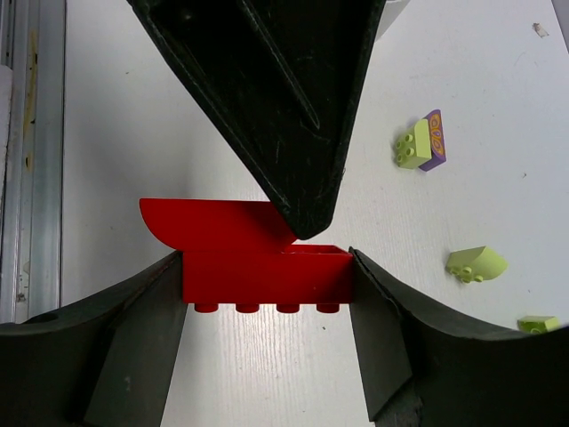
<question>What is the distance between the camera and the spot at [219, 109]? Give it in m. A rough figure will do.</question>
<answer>About 0.10 meters.</answer>
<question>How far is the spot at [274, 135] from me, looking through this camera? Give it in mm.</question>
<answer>Maybe 104 millimeters.</answer>
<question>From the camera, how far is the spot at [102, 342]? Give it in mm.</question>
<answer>Maybe 75 millimeters.</answer>
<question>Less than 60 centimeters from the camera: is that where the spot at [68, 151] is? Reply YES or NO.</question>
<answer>YES</answer>
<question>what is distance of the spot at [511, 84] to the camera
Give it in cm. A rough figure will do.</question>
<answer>It's roughly 49 centimeters from the lens.</answer>
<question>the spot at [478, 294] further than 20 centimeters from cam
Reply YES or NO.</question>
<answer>YES</answer>
